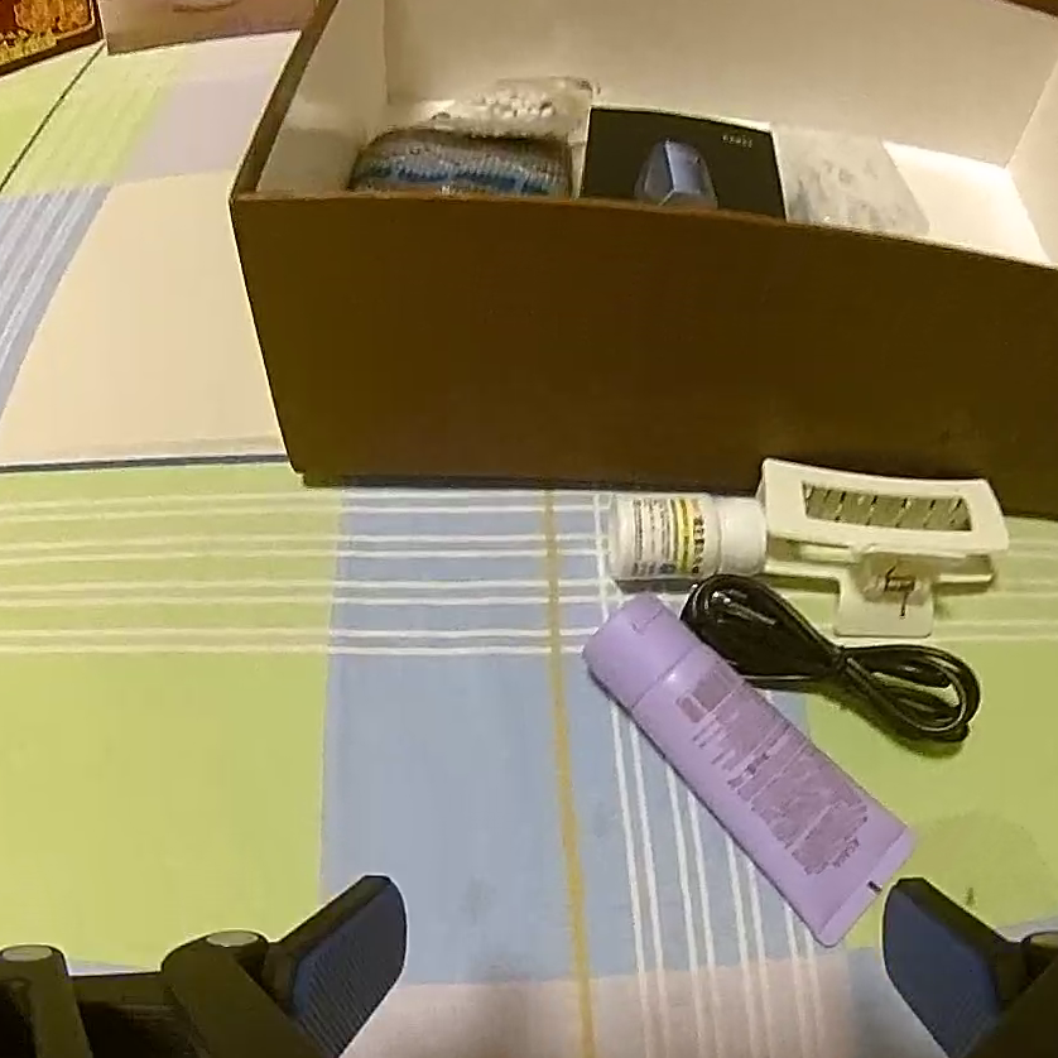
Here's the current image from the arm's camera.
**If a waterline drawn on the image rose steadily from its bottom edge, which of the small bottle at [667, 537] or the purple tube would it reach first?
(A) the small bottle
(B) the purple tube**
(B)

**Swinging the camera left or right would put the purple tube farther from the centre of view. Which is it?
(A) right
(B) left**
(B)

